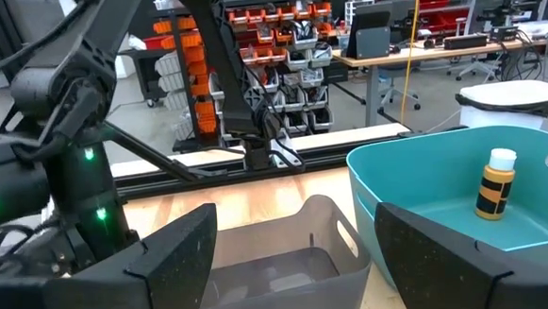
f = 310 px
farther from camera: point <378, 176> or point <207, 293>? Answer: point <378, 176>
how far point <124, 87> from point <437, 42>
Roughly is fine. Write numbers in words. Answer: four hundred twenty-two centimetres
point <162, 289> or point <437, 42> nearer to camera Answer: point <162, 289>
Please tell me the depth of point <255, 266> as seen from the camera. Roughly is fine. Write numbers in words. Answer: forty centimetres
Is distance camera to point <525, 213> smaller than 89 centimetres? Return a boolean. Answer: true
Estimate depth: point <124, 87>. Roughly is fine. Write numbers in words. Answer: four hundred sixty-one centimetres
